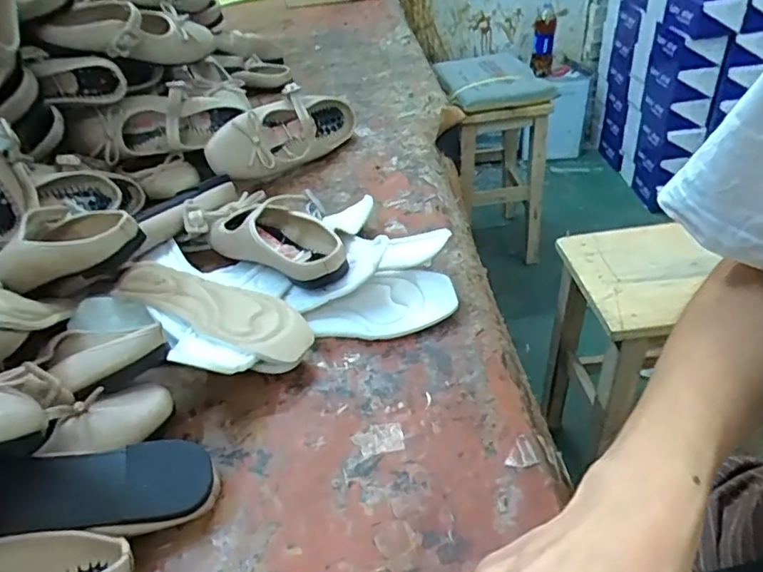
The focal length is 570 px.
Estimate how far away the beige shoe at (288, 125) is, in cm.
78.9
